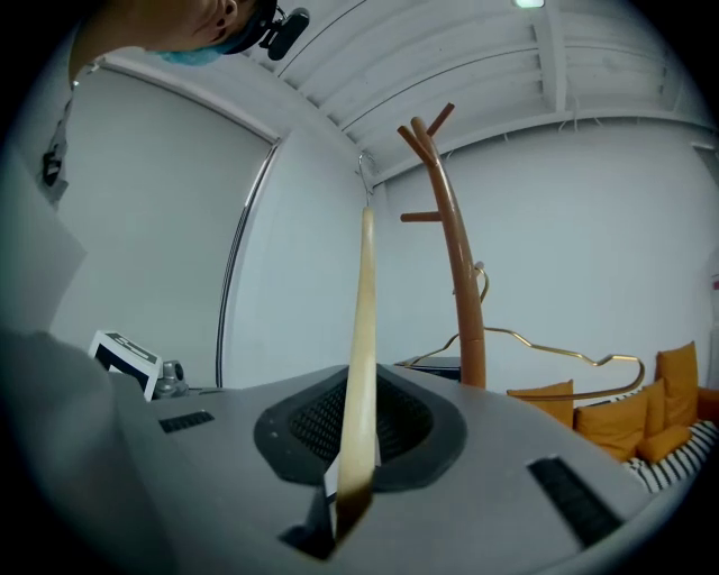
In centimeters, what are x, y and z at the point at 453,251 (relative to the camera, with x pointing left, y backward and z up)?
(-13.1, -22.6, 4.7)

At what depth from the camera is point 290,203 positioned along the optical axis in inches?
34.79

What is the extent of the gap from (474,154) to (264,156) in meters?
1.754

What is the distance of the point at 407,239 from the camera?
4.686 ft

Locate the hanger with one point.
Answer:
(362, 338)

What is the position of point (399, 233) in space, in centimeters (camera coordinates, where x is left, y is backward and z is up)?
(-33.8, -148.8, 45.9)

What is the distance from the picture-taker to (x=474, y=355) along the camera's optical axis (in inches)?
7.13

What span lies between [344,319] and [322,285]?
0.873 feet

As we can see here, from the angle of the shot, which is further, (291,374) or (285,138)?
(285,138)

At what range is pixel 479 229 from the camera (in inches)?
41.87

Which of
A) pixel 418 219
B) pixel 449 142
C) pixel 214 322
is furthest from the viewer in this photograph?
pixel 449 142

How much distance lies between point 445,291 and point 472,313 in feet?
3.474

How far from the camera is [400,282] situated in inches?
54.48

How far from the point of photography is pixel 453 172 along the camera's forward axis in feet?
4.110

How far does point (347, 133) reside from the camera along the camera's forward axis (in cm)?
128.6

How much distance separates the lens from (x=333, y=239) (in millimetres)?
1121

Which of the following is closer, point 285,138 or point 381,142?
point 285,138

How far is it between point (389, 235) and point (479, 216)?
0.771 m
